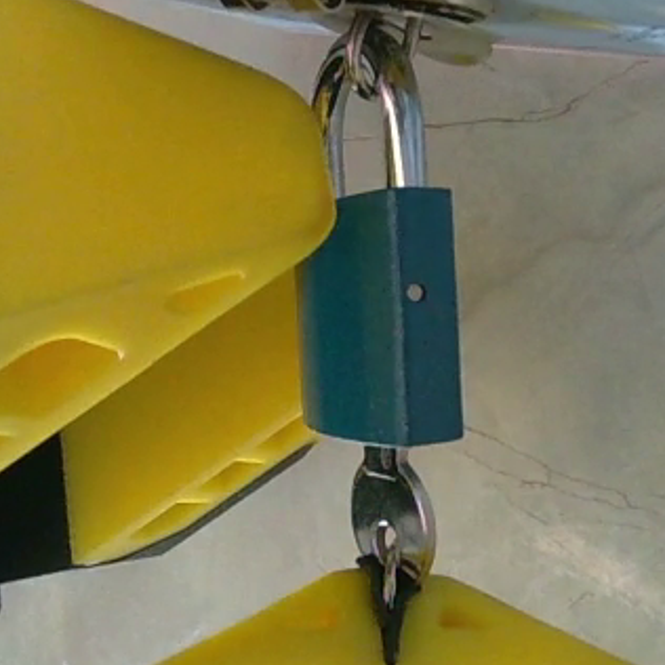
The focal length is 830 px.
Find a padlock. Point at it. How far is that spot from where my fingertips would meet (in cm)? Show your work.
Where the fingertips would meet: pixel (390, 621), depth ≈ 9.3 cm
Padlock: pixel (379, 285), depth ≈ 8.0 cm
Forward = object depth - fingertip depth = 8.0 - 9.3 = -1.3 cm
Right of the fingertips ≈ -0.1 cm
Down from the fingertips ≈ -3.7 cm
Straight-line distance = √(forward² + right² + down²) = √((-1.3)² + (-0.1)² + (-3.7)²) = 3.9 cm
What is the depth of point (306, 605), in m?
0.08
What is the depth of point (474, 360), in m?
0.13
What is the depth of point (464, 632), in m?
0.08
